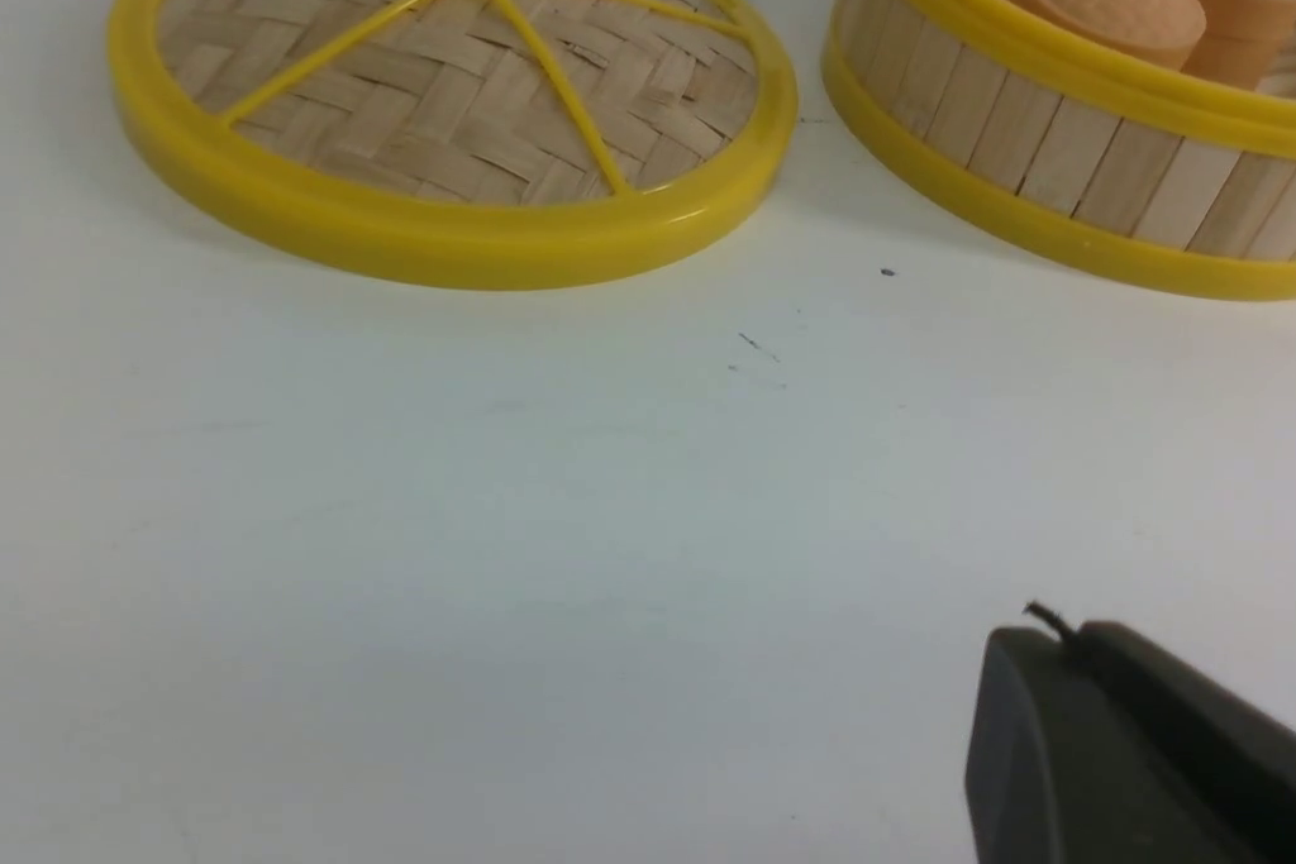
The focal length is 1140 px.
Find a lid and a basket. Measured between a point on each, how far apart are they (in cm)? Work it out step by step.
Lid: at (454, 105), depth ≈ 32.6 cm
Basket: at (1061, 143), depth ≈ 34.8 cm
Difference in the image plane ≈ 18.1 cm
Depth difference = 34.8 − 32.6 = 2.2 cm
Distance = √(difference in the image plane² + depth difference²) = √(18.1² + 2.2²) = 18.2 cm
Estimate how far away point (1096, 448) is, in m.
0.307
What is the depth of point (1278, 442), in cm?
32.1
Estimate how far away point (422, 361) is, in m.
0.290
